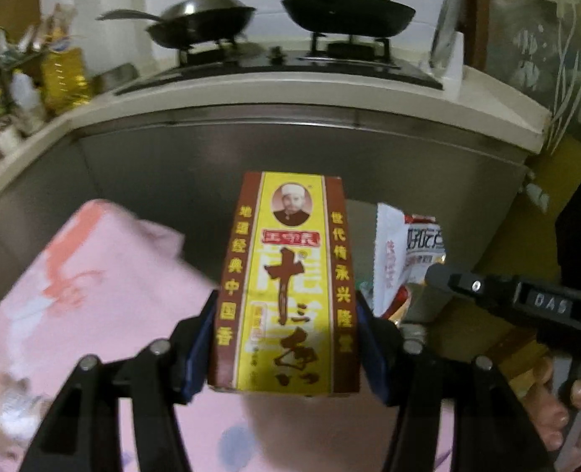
Seen from the camera, which is farther off, pixel (152, 87) or pixel (258, 446)?
A. pixel (152, 87)
B. pixel (258, 446)
A.
Seen from the camera, which is farther off, pixel (156, 250) or pixel (292, 97)?
A. pixel (156, 250)
B. pixel (292, 97)
B.
Seen from the camera, which is farther off, pixel (337, 96) or pixel (320, 38)?
A. pixel (337, 96)
B. pixel (320, 38)
B.
Report the depth value at pixel (70, 243).
A. 539 mm
B. 73 mm
C. 142 mm
D. 277 mm
D.
how far is pixel (152, 87) from pixel (156, 250) in real life
A. 121 mm
B. 223 mm
C. 65 mm
D. 411 mm
D.
